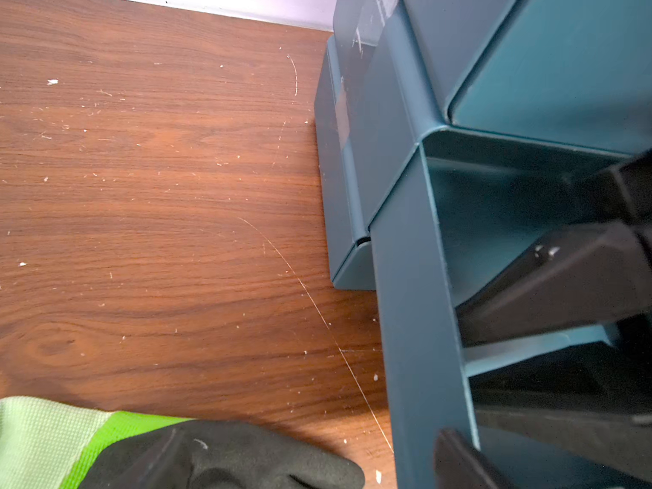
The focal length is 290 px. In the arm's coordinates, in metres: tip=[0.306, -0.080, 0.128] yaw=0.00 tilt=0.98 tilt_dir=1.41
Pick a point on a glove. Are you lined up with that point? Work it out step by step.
Glove: at (55, 453)
Where the gripper would land, going straight down: (273, 433)
Gap right in the image ≈ -0.119 m
Gap up in the image ≈ -0.008 m
Image right, in the arm's axes = (cos(yaw), sin(yaw)) = (cos(0.00), sin(0.00)) = (1.000, 0.000)
Image up, in the arm's axes = (-sin(yaw), cos(yaw)) = (0.000, 1.000)
Move = gap right × image right + gap up × image up = -0.119 × (1.000, 0.000) + (-0.008) × (0.000, 1.000) = (-0.119, -0.008) m
Goal = tip + move = (0.306, -0.080) + (-0.119, -0.008) = (0.187, -0.088) m
Distance to move = √((-0.119)² + (-0.008)²) = 0.119 m
Lined up (within 0.02 m)? 0.119 ≥ 0.02, so no
